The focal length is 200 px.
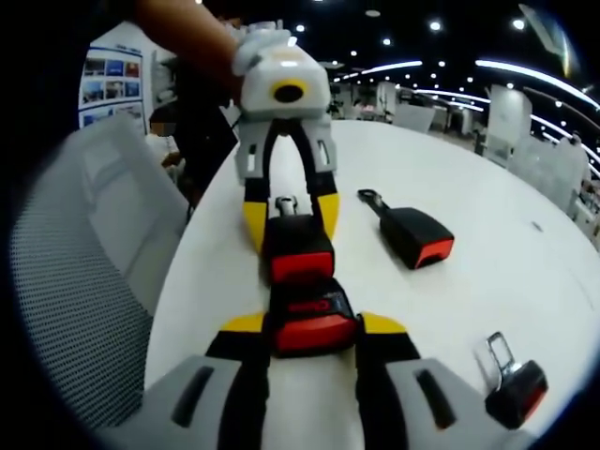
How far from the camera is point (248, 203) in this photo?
0.169 metres

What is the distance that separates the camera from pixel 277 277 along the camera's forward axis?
132 mm

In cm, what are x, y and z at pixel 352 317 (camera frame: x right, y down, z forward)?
(2.6, 4.9, 10.0)

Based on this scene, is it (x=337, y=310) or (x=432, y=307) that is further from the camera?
(x=432, y=307)

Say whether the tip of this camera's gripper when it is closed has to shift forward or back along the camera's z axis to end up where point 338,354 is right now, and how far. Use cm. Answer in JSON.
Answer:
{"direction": "back", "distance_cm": 2.2}

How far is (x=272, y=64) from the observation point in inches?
4.18

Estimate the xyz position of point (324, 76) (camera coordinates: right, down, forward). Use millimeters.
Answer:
(15, -119, 120)

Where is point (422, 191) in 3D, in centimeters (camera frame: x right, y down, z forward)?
(19.7, -6.4, 29.0)

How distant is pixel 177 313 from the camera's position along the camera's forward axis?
0.406 feet

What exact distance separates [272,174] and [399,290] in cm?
30.2

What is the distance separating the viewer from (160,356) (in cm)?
9.0

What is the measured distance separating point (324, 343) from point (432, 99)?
643.3cm

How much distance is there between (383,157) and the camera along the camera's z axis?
17.98 inches

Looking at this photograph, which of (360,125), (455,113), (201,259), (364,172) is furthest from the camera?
(455,113)

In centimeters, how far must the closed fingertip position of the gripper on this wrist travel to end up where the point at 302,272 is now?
3.4

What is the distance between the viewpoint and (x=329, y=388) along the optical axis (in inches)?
3.34

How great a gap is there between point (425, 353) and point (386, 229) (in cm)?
12.6

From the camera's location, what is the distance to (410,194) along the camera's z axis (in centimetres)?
28.0

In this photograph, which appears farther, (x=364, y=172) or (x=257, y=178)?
(x=364, y=172)

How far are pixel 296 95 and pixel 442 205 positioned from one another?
0.261 m

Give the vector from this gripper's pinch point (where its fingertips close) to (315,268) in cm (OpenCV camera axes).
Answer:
(0.3, -3.4, 1.1)

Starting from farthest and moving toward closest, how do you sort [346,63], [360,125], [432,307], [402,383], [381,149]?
[346,63] > [360,125] > [381,149] > [432,307] > [402,383]

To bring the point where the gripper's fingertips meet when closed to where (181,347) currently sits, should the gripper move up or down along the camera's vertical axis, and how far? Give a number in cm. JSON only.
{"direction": "down", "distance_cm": 2.1}

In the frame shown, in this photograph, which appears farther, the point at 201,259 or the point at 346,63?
the point at 346,63

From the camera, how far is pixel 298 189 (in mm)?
297

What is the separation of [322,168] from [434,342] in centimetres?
17.3

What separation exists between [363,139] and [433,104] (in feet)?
18.658
